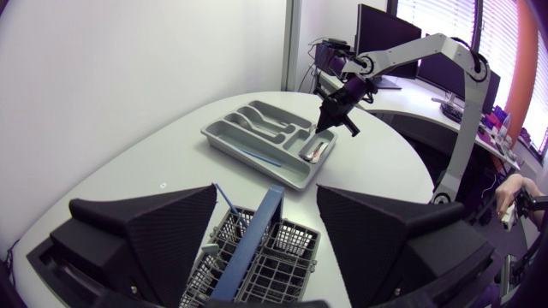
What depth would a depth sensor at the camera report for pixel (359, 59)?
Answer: 0.397 meters
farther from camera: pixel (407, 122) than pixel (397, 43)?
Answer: yes
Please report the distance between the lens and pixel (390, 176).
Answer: 0.507 meters
